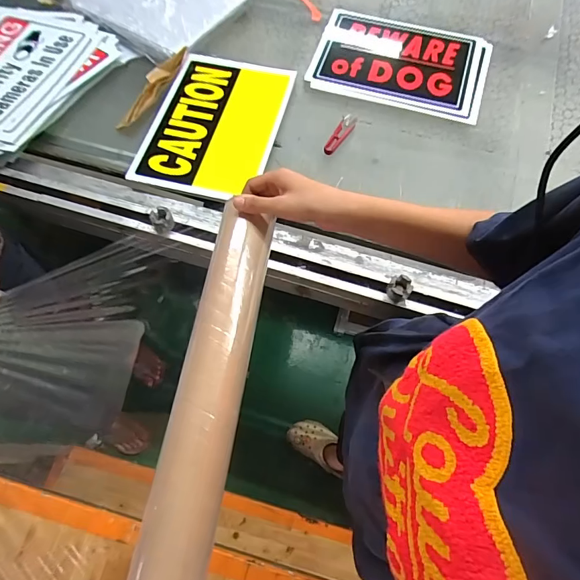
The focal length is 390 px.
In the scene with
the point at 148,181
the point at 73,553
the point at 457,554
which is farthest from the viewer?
the point at 148,181

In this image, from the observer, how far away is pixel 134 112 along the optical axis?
814mm

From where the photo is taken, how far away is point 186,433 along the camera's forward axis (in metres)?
0.685

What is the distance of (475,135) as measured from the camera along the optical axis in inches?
32.18

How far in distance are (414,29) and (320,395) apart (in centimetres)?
111.3

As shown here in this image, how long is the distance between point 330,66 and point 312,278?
1.709 feet

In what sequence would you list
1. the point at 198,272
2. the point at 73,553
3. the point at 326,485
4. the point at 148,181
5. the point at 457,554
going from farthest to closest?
1. the point at 326,485
2. the point at 198,272
3. the point at 148,181
4. the point at 73,553
5. the point at 457,554

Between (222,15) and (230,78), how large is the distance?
180 mm

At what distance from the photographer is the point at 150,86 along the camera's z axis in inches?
33.36

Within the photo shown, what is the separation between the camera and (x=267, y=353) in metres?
1.418

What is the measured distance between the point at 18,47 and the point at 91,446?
1110 millimetres

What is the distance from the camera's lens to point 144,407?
134.1 cm

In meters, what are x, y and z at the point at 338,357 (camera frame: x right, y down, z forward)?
(0.174, 0.245, 1.424)

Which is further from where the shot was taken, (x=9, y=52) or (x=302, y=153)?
(x=9, y=52)

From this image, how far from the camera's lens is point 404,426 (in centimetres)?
28.1

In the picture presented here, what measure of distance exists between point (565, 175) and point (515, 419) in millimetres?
794

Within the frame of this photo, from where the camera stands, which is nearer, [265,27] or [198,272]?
[198,272]

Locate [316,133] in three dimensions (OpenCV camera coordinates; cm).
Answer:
(5.5, -32.4, 81.8)

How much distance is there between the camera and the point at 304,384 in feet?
4.629

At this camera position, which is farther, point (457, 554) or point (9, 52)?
point (9, 52)

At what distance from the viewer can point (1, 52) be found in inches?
35.45

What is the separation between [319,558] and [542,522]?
108.1 cm

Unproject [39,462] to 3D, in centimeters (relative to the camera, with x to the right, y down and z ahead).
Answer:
(-77.2, 53.2, 121.0)
